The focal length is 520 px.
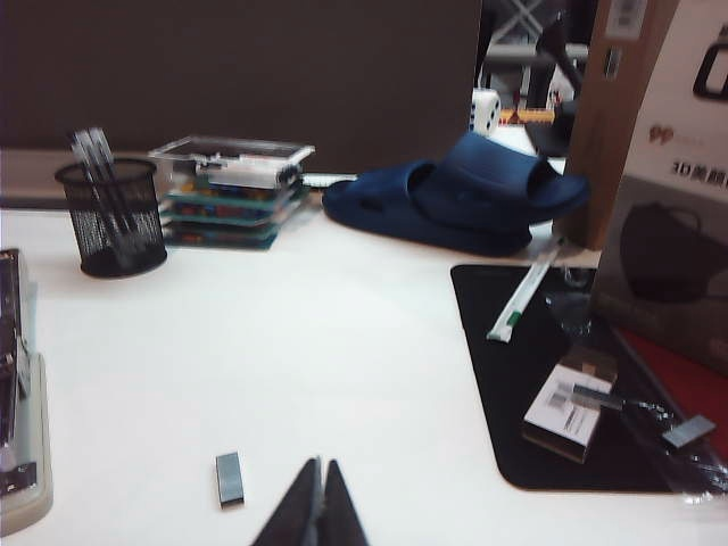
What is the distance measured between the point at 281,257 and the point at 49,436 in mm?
286

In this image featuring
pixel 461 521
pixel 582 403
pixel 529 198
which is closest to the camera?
pixel 461 521

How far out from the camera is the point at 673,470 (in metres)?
0.30

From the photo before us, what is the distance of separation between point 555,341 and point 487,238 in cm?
17.8

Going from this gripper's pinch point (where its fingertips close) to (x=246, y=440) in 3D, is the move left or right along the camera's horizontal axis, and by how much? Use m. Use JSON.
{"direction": "left", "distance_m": 0.069}

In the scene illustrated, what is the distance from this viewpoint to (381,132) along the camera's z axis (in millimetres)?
741

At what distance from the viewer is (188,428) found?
1.097 feet

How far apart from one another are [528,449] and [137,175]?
419mm

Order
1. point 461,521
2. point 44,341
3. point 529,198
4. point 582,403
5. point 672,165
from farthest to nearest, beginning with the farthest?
point 529,198
point 44,341
point 672,165
point 582,403
point 461,521

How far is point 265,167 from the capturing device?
2.014ft

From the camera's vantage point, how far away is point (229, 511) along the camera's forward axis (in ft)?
0.92

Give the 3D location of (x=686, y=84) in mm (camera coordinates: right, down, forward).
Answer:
(212, -125, 349)

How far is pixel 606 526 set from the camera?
276 mm

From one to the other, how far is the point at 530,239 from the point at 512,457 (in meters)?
0.33

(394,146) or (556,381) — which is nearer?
(556,381)

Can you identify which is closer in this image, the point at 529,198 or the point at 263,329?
the point at 263,329

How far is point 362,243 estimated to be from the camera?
23.62 inches

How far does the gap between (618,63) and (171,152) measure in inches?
19.82

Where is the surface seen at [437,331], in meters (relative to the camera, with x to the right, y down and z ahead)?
(0.057, 0.051, 0.439)

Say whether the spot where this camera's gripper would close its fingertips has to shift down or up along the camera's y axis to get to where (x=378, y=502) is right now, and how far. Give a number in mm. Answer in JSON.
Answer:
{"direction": "down", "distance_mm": 90}

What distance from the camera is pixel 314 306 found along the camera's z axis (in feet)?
1.55

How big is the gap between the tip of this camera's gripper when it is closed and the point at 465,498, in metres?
0.22

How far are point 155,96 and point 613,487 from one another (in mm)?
719

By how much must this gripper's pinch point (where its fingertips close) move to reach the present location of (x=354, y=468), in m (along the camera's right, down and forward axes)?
(-0.001, 0.080, 0.212)

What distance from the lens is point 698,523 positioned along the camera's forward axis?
0.28 metres

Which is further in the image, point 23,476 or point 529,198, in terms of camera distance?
point 529,198

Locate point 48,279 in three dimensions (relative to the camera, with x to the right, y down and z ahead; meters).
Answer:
(-0.316, 0.008, 0.510)
